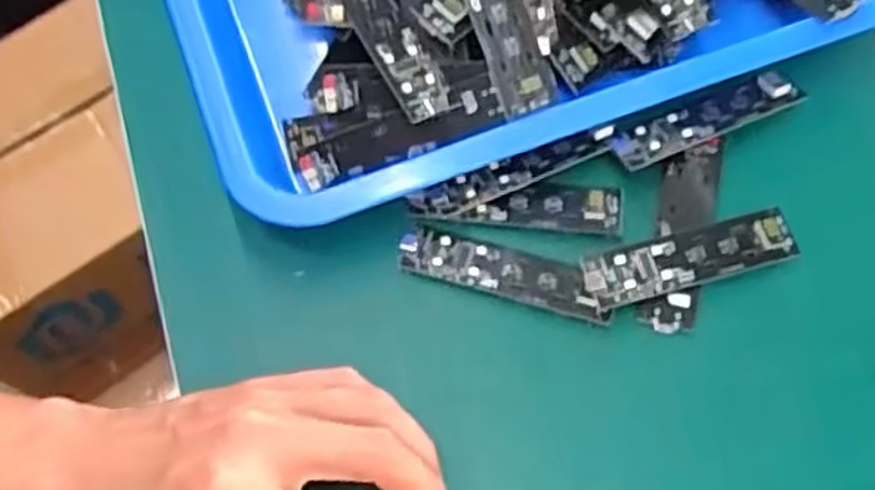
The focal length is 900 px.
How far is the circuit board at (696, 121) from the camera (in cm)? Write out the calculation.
Edge pixels: (615, 155), (791, 81)
True size ~ 8.3 cm
Size in the image = sqrt((791 - 615)**2 + (155 - 81)**2) = 191 px
Depth = focal length * true size / size in the image = 900 * 8.3 / 191 = 39.1 cm
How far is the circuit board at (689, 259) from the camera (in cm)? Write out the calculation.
Edge pixels: (584, 287), (791, 230)
True size ~ 8.8 cm
Size in the image = sqrt((791 - 584)**2 + (287 - 230)**2) = 215 px
Depth = focal length * true size / size in the image = 900 * 8.8 / 215 = 36.8 cm
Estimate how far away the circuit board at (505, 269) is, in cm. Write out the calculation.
Edge pixels: (400, 252), (611, 312)
True size ~ 9.2 cm
Size in the image = sqrt((611 - 400)**2 + (312 - 252)**2) = 219 px
Depth = focal length * true size / size in the image = 900 * 9.2 / 219 = 37.8 cm
